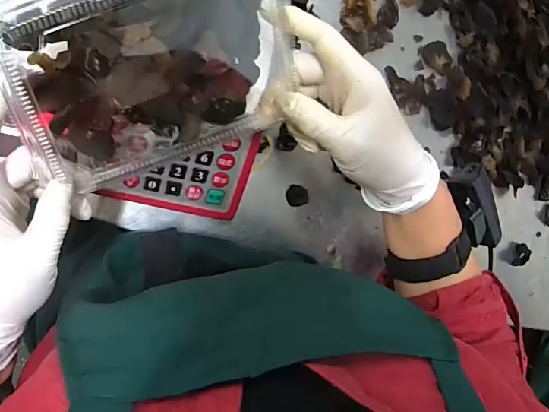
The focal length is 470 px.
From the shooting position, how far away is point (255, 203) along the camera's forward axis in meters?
0.454

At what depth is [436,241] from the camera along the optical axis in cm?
34.1

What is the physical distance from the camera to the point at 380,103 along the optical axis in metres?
0.284

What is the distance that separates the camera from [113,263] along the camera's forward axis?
386 millimetres

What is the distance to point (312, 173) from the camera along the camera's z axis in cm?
47.3

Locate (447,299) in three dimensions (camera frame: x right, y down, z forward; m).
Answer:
(0.140, 0.078, 0.350)

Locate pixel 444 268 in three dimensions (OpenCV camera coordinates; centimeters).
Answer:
(13.6, 5.4, 35.1)

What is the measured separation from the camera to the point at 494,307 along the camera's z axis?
1.172 ft

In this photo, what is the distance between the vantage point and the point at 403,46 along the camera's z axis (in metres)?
0.490

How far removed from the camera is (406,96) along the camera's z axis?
1.563 feet

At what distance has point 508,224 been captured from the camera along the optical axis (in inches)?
22.56
